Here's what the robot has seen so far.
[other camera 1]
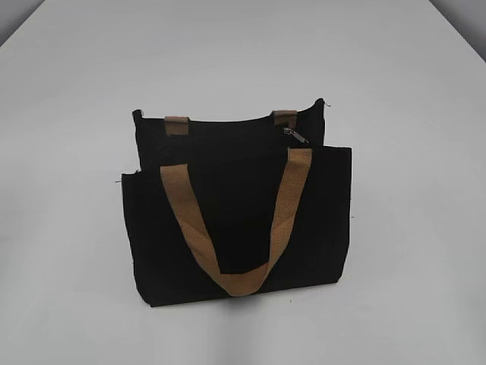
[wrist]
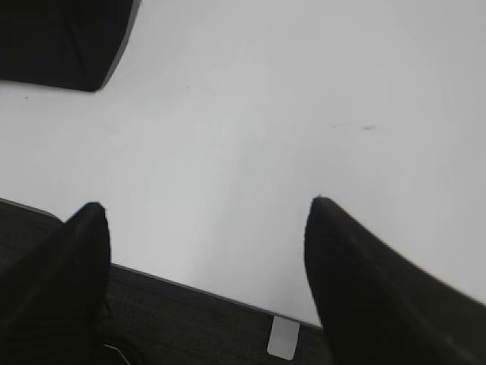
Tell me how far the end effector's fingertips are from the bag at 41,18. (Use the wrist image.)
The bag at 41,18 is 0.274 meters away.

